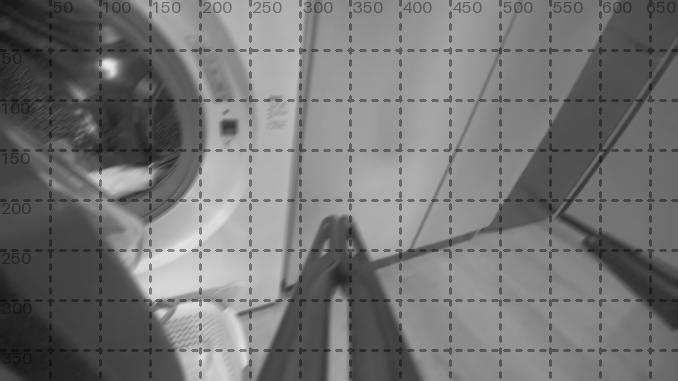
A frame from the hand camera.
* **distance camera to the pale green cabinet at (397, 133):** 50.5cm
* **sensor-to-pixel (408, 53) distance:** 41.3cm
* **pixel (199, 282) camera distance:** 49.2cm
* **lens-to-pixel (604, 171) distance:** 120.3cm
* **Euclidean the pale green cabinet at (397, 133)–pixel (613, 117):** 119.3cm
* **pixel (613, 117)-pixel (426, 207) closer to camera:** pixel (426, 207)
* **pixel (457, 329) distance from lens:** 71.0cm
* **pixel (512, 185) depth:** 92.2cm
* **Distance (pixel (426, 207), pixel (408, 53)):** 43.2cm
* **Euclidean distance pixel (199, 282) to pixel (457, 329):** 67.1cm
